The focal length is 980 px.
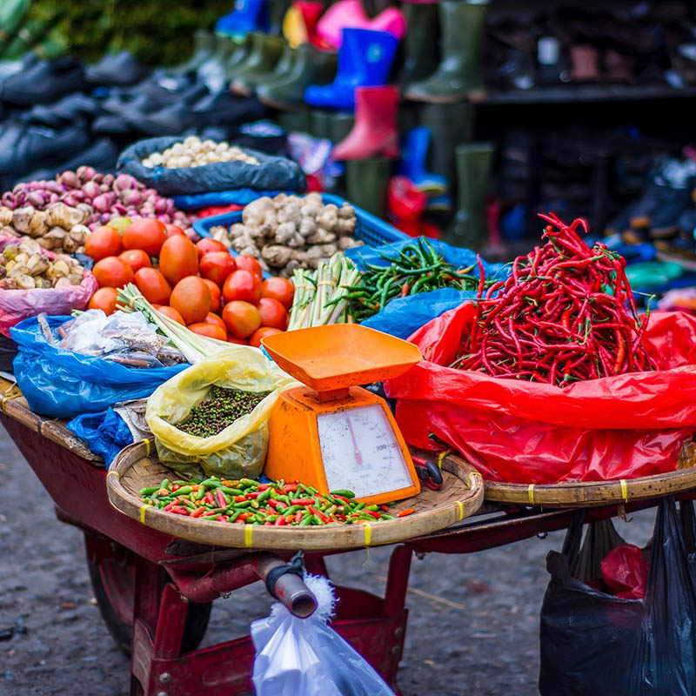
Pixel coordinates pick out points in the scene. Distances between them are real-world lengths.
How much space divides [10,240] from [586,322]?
186 centimetres

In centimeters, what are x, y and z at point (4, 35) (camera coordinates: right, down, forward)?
(-329, -300, 941)

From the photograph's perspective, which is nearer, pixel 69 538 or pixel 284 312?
pixel 284 312

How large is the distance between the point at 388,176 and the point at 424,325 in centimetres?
424

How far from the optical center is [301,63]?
7336 millimetres

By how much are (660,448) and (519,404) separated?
1.19 ft

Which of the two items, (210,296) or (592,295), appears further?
(210,296)

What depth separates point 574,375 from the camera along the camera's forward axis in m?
2.42

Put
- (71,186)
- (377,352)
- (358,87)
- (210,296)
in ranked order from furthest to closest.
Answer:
(358,87)
(71,186)
(210,296)
(377,352)

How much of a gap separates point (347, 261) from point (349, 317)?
284 millimetres

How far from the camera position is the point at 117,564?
3.27 meters

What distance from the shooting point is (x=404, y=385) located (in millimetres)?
2369

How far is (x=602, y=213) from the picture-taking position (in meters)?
7.12

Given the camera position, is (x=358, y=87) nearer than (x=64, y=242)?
No

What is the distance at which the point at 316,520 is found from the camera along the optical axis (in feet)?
6.39

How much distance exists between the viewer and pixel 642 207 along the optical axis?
21.7 ft

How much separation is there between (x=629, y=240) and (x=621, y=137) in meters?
1.06

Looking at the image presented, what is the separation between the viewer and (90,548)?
10.8 feet

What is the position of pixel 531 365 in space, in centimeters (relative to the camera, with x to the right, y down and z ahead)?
(45, 4, 242)

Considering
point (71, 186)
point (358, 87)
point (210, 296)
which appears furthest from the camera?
point (358, 87)

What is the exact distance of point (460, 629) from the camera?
3.73 meters

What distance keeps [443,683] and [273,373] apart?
5.02 feet

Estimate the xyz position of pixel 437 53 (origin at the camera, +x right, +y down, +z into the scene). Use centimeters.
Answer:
(62, -206, 686)
